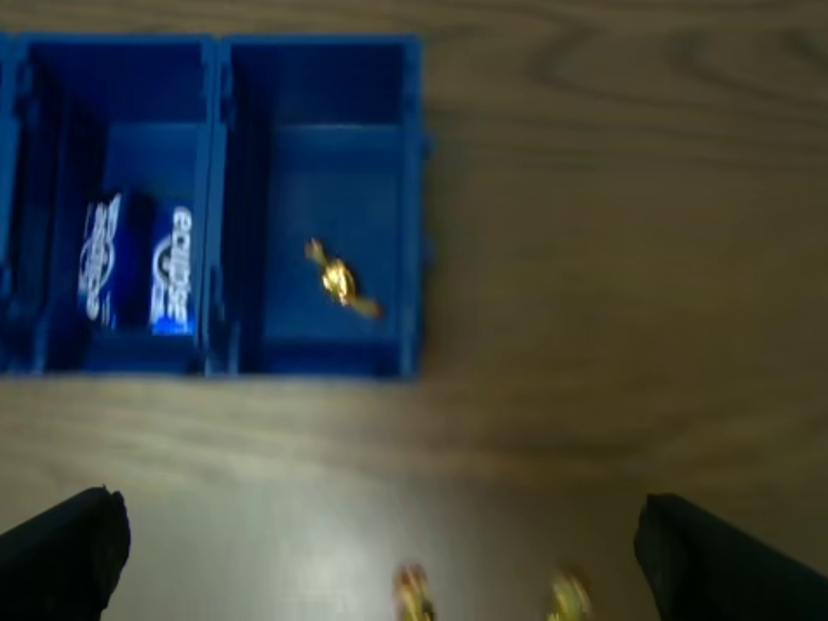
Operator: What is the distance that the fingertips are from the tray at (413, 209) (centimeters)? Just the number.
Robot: 18.1
